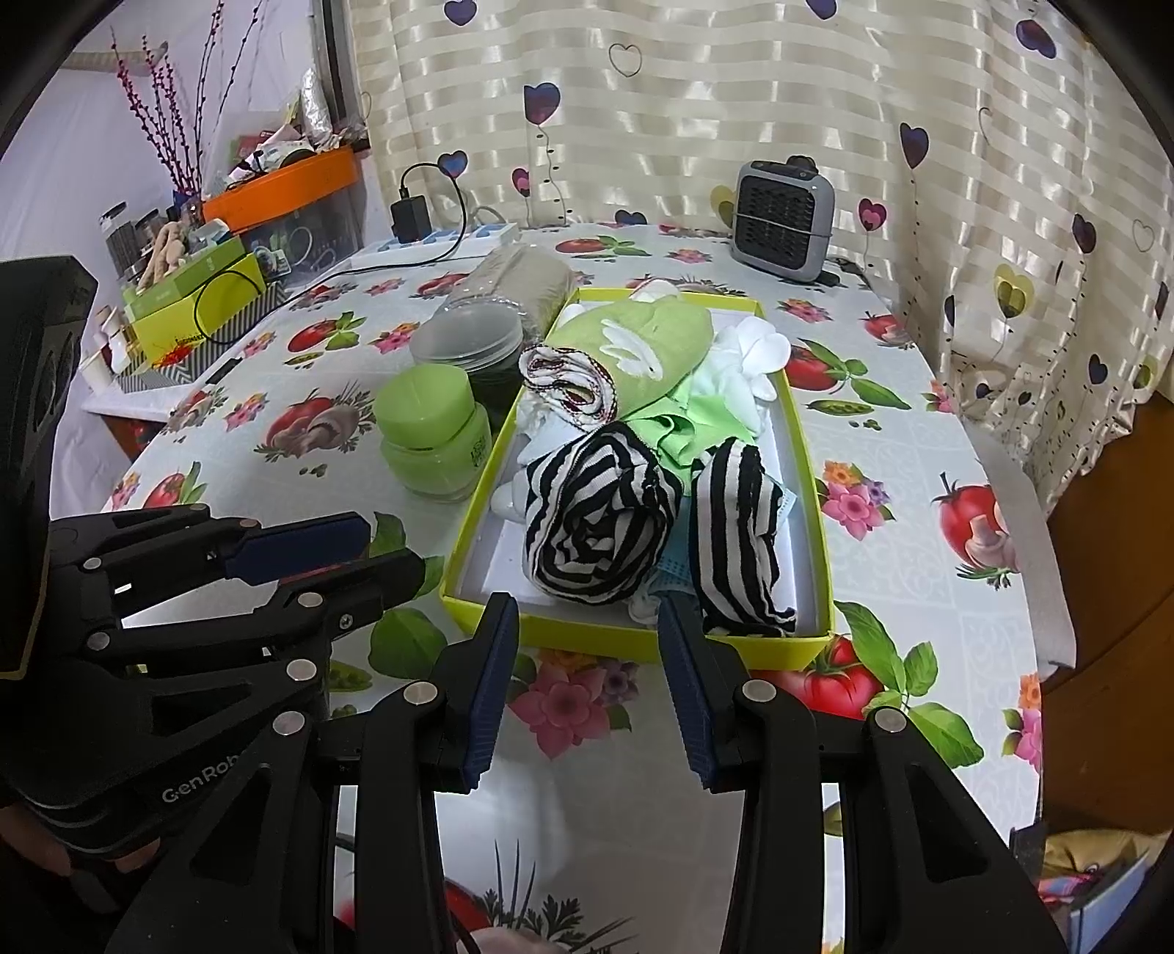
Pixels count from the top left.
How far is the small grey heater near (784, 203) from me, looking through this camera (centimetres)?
37.8

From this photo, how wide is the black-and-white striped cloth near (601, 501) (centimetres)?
5.9

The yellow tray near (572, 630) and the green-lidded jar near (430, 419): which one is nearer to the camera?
yellow tray

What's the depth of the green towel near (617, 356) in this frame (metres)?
0.188

